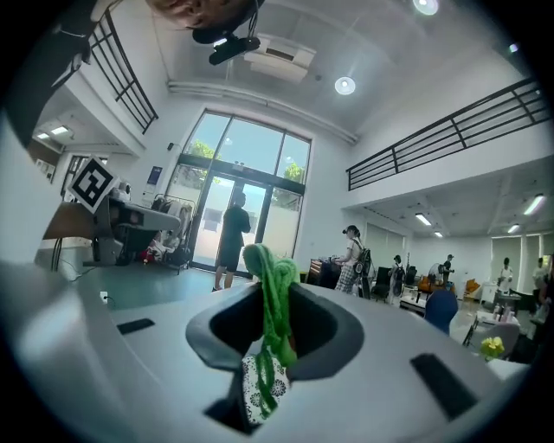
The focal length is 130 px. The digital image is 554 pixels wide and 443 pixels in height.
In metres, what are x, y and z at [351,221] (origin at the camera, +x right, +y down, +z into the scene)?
(2.191, 0.041, 3.528)

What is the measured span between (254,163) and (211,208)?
61.19 inches

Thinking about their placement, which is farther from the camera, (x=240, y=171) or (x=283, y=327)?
(x=240, y=171)

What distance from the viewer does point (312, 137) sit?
3562mm

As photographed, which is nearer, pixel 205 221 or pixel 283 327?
pixel 283 327

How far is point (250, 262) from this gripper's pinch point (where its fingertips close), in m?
0.022

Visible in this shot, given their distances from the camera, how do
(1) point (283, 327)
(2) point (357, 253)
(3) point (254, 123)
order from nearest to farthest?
(1) point (283, 327)
(2) point (357, 253)
(3) point (254, 123)

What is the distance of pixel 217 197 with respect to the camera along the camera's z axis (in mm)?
2935

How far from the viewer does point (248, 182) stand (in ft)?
10.310

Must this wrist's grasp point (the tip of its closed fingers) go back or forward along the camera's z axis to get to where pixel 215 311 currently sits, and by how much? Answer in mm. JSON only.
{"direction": "back", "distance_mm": 48}

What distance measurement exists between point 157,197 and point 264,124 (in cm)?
339.4

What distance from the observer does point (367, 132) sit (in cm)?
295.4

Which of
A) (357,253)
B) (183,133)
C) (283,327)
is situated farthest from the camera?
(183,133)

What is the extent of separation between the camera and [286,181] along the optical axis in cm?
337.2

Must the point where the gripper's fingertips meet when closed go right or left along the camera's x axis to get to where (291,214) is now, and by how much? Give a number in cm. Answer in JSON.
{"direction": "right", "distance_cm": 40.1}

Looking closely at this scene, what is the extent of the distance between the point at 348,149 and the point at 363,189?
1878 millimetres

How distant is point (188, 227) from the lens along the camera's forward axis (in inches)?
95.82

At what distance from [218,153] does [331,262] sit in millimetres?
3666

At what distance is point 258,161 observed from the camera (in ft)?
10.605

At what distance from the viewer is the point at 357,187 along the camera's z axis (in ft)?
10.370

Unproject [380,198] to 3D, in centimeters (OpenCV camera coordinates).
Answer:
(220.9, -44.9, 232.5)

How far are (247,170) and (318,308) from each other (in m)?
3.374

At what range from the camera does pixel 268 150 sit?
3.333 metres

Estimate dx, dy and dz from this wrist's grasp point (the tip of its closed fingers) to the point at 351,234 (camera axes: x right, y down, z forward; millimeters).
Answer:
(1369, 223, 2049)

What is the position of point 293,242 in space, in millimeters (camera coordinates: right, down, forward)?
(436, 608, 3383)

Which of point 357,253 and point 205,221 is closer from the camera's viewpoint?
point 357,253

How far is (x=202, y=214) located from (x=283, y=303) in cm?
324.1
